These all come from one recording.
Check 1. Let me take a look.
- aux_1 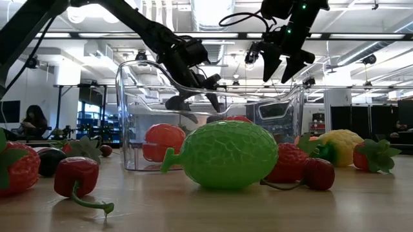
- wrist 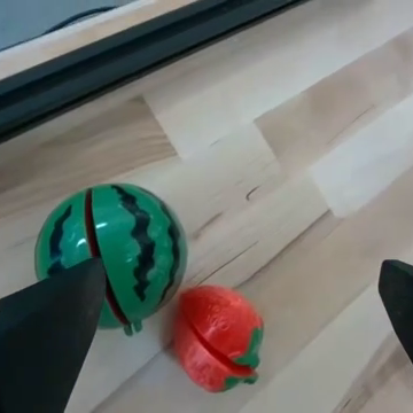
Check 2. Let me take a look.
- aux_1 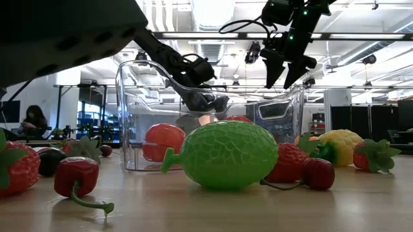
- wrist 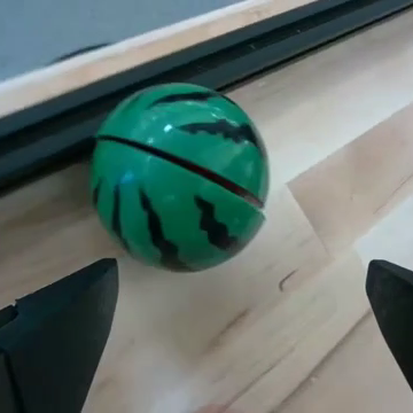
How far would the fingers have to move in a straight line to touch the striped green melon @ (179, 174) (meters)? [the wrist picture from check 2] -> Roughly 0.035 meters.
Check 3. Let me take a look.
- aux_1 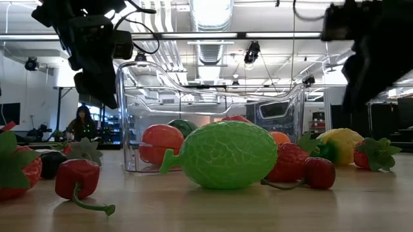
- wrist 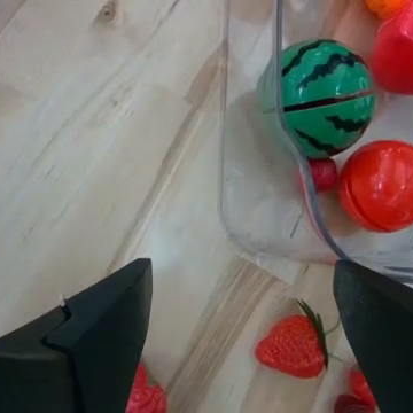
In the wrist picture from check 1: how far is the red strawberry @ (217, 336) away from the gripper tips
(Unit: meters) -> Around 0.069 meters to the red strawberry @ (217, 336).
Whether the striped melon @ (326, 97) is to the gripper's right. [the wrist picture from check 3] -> yep
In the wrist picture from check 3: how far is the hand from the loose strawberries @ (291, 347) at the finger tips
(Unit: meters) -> Looks like 0.106 meters.
